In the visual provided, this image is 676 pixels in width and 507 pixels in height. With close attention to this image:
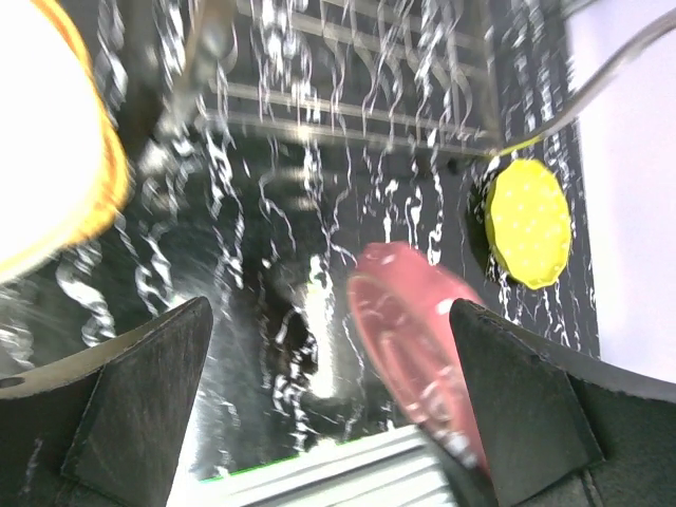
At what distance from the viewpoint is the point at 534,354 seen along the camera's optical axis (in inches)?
3.66

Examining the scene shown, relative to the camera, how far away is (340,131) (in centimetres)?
47.0

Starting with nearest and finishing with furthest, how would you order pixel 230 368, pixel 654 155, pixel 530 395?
pixel 530 395, pixel 230 368, pixel 654 155

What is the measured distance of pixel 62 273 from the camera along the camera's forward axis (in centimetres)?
31.8

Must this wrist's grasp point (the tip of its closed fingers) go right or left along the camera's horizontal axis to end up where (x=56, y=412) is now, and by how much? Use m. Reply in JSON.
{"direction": "left", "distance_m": 0.045}

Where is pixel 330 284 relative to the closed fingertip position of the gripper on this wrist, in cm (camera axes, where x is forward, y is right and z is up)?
(29.6, -0.8, -1.0)

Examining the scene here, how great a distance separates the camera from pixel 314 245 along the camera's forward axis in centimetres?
43.9

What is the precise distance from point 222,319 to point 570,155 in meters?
0.678

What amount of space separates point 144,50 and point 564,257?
0.633 meters

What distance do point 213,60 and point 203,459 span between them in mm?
323

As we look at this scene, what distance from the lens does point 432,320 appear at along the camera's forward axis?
0.716 feet

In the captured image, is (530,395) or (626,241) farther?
(626,241)

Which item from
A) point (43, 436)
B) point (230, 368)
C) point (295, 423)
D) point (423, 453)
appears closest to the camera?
point (43, 436)

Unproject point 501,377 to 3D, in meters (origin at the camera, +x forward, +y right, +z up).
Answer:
(0.108, 0.043, -0.032)

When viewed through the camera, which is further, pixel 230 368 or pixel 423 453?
pixel 423 453

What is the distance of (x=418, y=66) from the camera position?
54.8 centimetres

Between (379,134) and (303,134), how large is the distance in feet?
0.347

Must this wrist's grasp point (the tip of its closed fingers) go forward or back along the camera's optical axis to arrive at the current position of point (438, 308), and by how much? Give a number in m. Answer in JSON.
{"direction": "forward", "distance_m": 0.067}

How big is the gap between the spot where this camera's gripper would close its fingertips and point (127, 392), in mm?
75

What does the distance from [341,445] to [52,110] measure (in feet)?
1.276

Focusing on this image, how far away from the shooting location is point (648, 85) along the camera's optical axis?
0.685m

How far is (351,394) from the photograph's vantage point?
0.448 metres

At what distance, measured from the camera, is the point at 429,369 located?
24.4 centimetres

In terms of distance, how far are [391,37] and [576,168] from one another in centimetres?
43.9

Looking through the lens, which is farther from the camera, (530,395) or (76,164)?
(76,164)

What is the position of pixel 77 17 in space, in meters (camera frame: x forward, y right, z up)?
(0.338, -0.217, 0.199)

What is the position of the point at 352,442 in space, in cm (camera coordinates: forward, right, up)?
(44.3, 1.4, -20.0)
